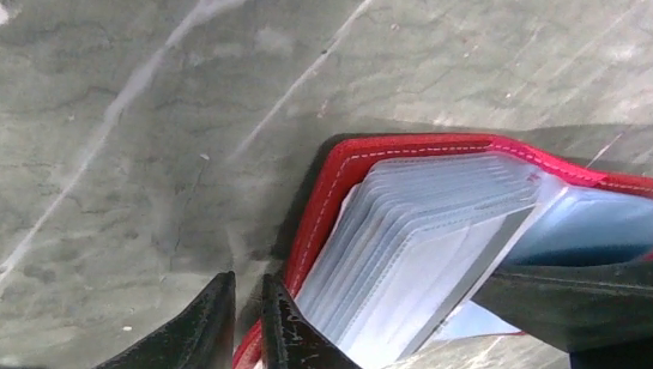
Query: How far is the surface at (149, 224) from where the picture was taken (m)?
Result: ~0.124 m.
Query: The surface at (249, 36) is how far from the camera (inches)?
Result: ~4.0 in.
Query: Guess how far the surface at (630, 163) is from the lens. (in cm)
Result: ~21.4 cm.
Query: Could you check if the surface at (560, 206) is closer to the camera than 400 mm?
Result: Yes.
